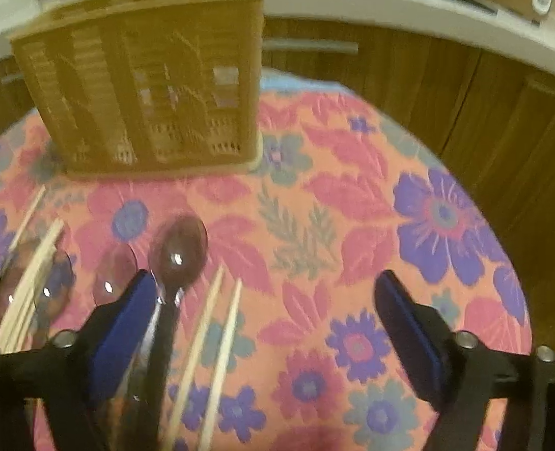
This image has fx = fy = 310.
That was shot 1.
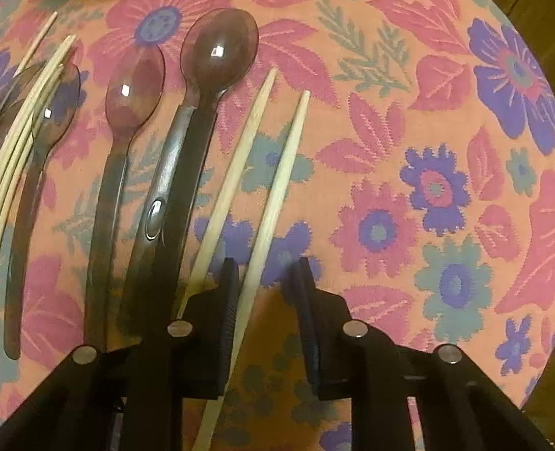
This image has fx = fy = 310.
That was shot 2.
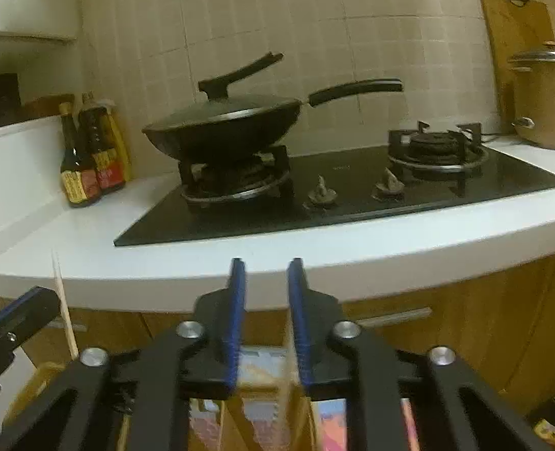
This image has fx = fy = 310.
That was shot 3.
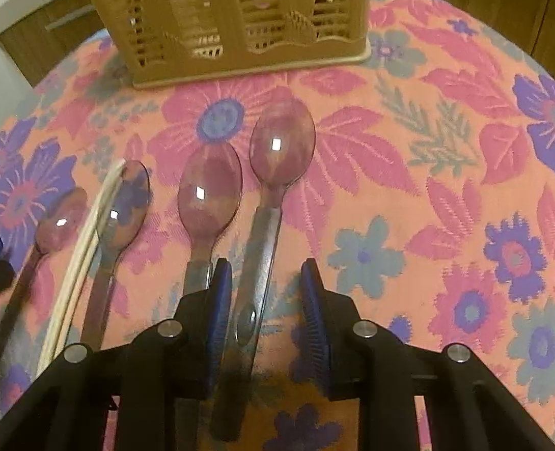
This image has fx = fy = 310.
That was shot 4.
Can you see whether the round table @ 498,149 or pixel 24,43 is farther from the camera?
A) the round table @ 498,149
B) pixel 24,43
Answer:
B)
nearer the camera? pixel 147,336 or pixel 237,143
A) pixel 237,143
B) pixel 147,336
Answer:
B)
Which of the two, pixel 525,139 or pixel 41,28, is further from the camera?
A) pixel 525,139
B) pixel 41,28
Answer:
B)
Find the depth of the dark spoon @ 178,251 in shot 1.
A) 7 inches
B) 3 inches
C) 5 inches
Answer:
A)
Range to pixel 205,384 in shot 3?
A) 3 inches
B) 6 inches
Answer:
A)
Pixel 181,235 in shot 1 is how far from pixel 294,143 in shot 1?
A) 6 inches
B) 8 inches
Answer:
A)
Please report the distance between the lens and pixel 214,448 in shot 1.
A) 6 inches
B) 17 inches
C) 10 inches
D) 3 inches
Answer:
A)
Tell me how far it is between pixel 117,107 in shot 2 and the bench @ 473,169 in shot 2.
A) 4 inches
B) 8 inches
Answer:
B)
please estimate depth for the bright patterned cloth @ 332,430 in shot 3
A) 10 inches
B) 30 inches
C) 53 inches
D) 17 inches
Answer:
A)
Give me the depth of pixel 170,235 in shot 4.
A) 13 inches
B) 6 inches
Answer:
B)
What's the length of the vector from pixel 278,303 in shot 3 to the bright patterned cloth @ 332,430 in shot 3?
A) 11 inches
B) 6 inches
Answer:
B)
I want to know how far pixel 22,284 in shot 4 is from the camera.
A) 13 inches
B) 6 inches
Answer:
B)
